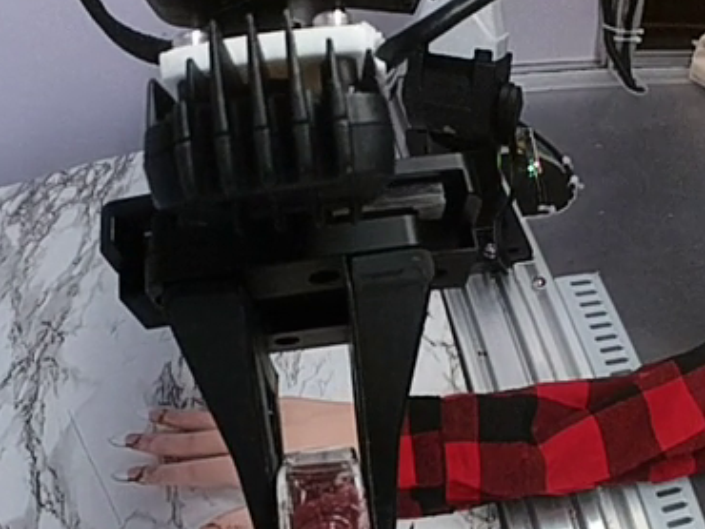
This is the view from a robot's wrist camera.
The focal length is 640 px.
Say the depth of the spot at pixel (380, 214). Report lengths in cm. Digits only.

16.3

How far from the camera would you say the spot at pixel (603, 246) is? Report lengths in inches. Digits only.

20.3

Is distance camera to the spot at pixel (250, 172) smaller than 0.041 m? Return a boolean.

False

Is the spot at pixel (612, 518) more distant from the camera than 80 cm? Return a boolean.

False

